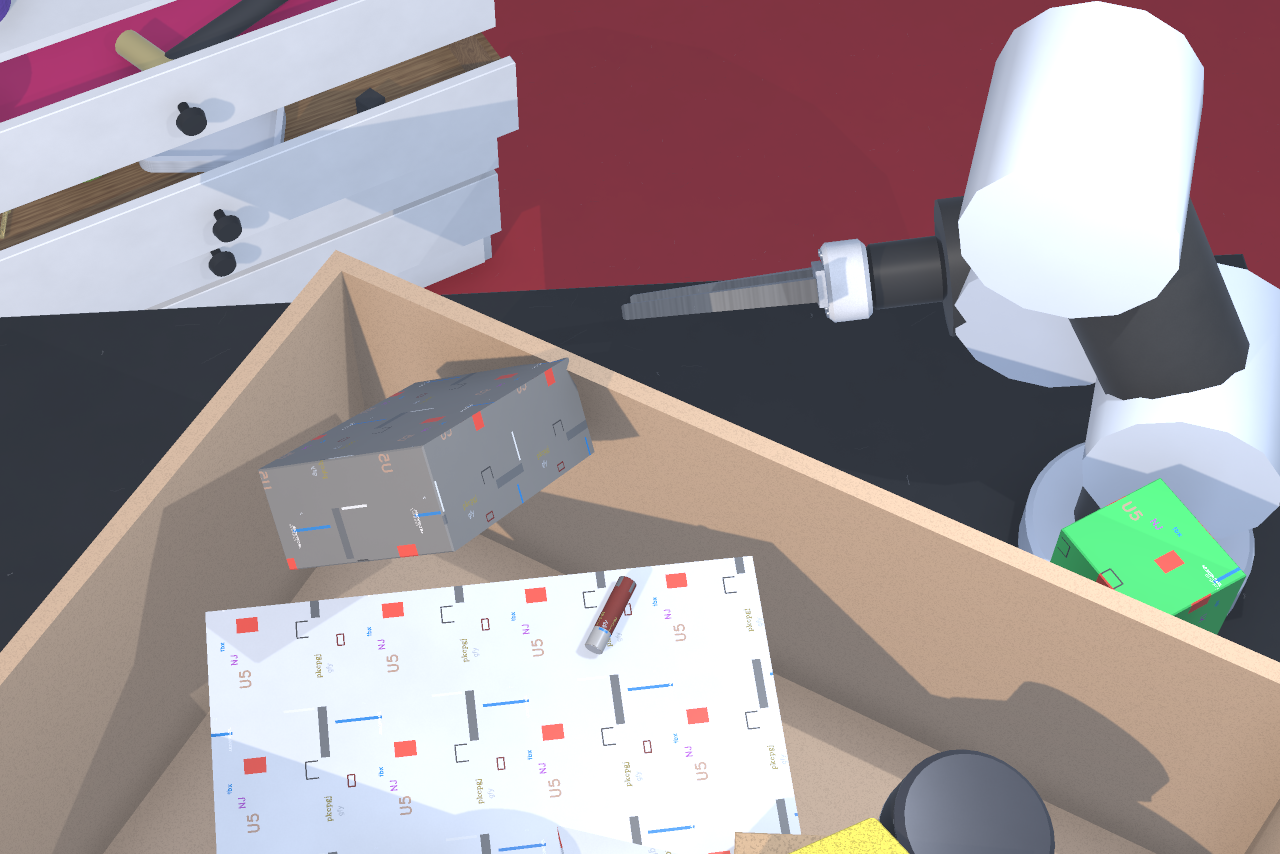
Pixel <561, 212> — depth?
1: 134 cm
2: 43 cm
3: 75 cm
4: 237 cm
4: 237 cm
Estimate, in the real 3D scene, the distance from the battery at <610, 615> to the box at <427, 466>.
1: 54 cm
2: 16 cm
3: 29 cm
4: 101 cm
2: 16 cm
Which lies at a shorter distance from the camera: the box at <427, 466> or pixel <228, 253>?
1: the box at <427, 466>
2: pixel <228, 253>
1: the box at <427, 466>
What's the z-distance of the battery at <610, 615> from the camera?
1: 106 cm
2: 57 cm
1: 106 cm
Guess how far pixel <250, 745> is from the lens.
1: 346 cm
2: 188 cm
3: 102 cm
3: 102 cm
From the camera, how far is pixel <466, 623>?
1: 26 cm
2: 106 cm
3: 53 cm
2: 106 cm
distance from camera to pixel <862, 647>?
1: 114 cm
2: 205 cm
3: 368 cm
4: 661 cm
1: 114 cm
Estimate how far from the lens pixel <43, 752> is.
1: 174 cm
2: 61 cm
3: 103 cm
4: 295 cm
3: 103 cm
